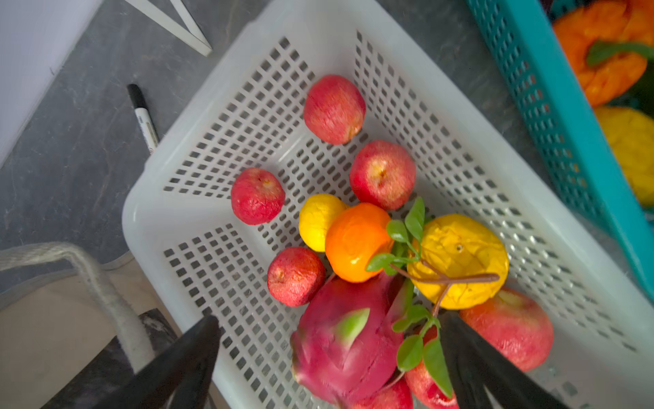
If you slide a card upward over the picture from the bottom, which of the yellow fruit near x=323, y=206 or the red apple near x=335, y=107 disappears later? the red apple
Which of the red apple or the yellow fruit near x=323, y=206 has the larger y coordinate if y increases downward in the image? the yellow fruit
